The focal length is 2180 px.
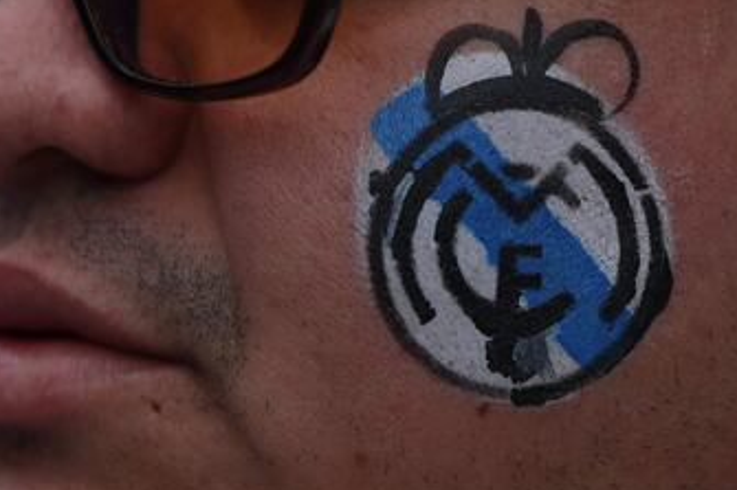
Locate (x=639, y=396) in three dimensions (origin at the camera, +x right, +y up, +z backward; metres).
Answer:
(0.26, -0.14, -2.07)

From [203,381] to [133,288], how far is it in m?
0.11

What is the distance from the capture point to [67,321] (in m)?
2.17

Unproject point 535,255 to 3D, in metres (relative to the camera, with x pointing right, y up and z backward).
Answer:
(0.16, -0.01, -2.06)

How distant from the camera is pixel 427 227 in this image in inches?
81.1

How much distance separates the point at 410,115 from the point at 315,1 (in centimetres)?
14

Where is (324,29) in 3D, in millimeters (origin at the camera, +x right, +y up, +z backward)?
(-41, 203, -2054)

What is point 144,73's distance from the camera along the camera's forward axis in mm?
2111

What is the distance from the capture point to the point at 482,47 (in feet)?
6.82

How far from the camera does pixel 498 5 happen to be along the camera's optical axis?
2.09m

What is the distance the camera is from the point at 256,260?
2070mm

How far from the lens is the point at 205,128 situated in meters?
2.13

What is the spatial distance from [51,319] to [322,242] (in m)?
0.31

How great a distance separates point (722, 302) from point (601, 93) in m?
0.23

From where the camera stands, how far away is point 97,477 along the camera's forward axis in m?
2.13

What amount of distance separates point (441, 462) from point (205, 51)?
456 mm

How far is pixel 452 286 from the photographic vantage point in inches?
81.0

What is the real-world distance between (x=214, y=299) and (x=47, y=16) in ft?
1.16
